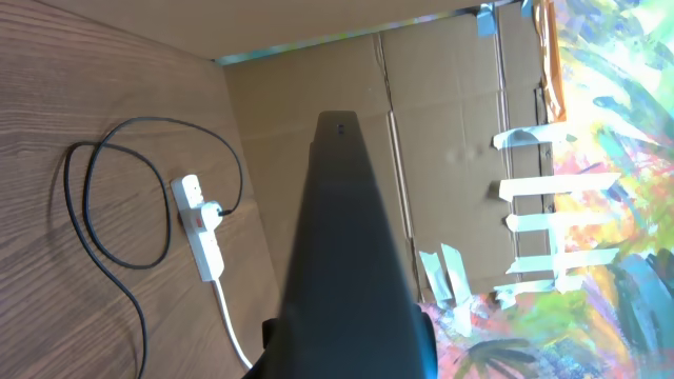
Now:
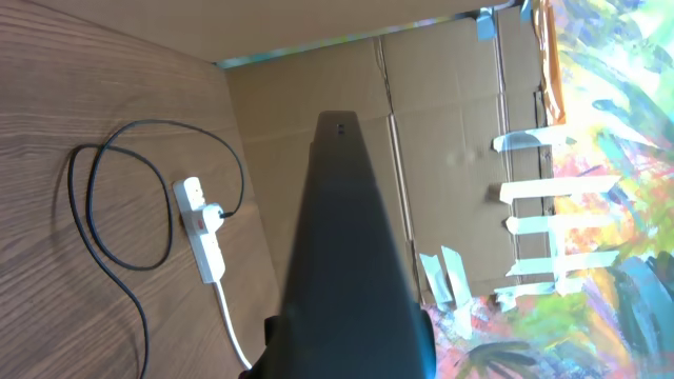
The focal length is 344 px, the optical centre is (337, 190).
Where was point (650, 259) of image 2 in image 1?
[650, 256]
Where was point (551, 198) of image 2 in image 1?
[551, 195]
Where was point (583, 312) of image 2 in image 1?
[583, 309]
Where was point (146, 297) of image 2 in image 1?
[144, 295]
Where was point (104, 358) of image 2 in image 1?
[102, 357]
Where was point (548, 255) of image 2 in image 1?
[547, 252]
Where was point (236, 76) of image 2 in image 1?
[234, 73]
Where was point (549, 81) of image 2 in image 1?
[549, 78]
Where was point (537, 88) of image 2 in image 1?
[538, 85]
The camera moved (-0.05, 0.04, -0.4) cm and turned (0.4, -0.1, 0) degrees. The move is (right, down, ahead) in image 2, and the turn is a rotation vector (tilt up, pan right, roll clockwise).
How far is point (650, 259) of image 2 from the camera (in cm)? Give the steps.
Match in image 1: (650, 256)
Lens distortion: small
With the camera's turn undone = (650, 256) rotated by (-0.4, 0.1, 0) degrees = (652, 259)
Parallax in x = 652 - 650 = 2 px, too small to triangulate
Depth by eye ≈ 97.6 cm
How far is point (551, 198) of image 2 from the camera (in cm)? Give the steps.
Match in image 1: (551, 195)
Lens distortion: small
With the camera's turn undone = (551, 195) rotated by (-0.4, 0.1, 0) degrees = (552, 197)
Parallax in x = 552 - 551 = 1 px, too small to triangulate
Depth by eye ≈ 96.6 cm
